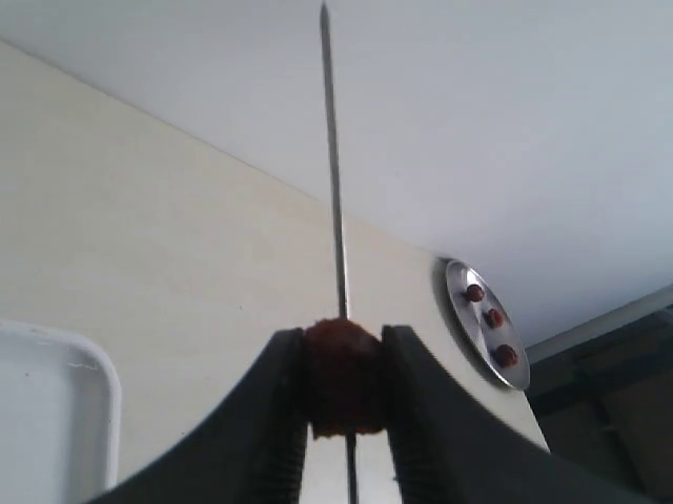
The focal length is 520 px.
**What is the direct line distance between the surface at (294, 415) and the disc at (463, 310)? Roughly is fine.**
around 681 millimeters

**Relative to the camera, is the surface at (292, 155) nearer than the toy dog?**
I can't find the toy dog in this picture.

**Is it the surface at (566, 383) or the surface at (68, 488) that's closer to the camera?**
the surface at (68, 488)

